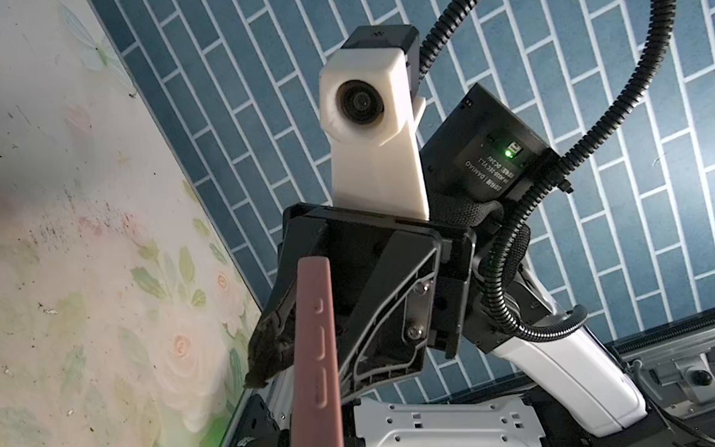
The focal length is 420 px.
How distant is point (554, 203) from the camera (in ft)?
2.23

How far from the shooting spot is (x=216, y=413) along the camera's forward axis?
47.1cm

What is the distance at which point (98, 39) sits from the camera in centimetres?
54.5

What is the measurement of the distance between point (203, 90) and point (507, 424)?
0.59 meters

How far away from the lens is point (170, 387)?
0.42m

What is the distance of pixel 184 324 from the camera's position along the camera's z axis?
48.0cm

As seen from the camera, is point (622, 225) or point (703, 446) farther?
point (622, 225)

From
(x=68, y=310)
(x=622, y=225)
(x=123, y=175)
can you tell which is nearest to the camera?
(x=68, y=310)

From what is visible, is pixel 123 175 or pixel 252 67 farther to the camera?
pixel 252 67

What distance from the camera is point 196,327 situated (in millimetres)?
498

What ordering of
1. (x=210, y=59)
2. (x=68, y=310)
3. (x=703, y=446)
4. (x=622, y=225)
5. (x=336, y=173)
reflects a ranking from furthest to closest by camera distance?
(x=622, y=225), (x=210, y=59), (x=703, y=446), (x=68, y=310), (x=336, y=173)

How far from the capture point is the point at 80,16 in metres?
0.53

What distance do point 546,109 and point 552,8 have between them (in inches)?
4.70

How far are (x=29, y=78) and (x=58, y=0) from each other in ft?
0.51

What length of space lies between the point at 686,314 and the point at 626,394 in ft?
1.51

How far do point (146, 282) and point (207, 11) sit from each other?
1.292 feet

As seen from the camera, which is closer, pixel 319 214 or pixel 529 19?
pixel 319 214

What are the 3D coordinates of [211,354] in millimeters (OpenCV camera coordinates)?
(-186, 155, 506)

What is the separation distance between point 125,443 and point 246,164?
1.427ft

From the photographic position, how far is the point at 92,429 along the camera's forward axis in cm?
31.6

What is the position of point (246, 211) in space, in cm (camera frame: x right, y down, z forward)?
(-19.4, -1.6, 70.8)

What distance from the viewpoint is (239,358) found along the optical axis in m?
0.57

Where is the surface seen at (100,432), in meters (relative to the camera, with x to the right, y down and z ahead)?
(-0.215, 0.162, 0.321)
